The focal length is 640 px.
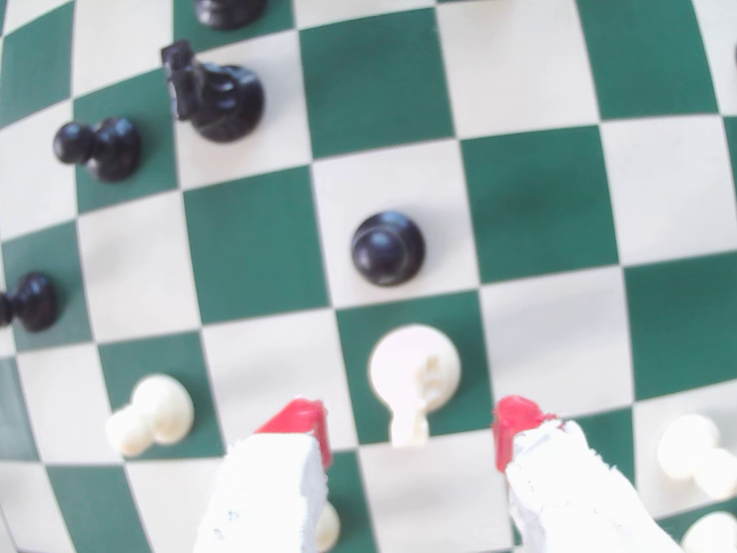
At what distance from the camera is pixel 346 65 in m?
0.157

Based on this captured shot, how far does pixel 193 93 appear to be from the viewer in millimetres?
127

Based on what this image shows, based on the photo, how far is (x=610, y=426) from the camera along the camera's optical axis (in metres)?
0.155

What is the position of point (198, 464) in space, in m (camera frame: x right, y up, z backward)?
(-0.050, -0.053, -0.168)

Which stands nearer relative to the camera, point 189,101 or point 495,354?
point 189,101

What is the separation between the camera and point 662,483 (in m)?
0.154

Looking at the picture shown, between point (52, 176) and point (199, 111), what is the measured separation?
0.069 metres

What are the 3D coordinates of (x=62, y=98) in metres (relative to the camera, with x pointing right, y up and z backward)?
(-0.099, 0.056, -0.166)

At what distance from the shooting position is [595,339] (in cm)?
15.4

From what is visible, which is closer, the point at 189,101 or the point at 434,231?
the point at 189,101

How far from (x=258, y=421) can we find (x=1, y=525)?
0.132m

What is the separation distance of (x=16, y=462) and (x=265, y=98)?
0.151 metres

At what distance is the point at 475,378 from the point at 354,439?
36 millimetres

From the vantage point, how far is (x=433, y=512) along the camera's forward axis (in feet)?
0.529

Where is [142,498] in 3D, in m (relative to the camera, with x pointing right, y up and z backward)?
(-0.072, -0.067, -0.171)

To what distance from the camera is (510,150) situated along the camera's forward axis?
0.504ft

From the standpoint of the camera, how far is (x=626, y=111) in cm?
15.0

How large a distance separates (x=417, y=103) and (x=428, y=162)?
16 millimetres

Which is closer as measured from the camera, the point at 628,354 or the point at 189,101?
the point at 189,101

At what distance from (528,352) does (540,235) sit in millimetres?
30

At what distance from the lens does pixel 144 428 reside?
0.473ft
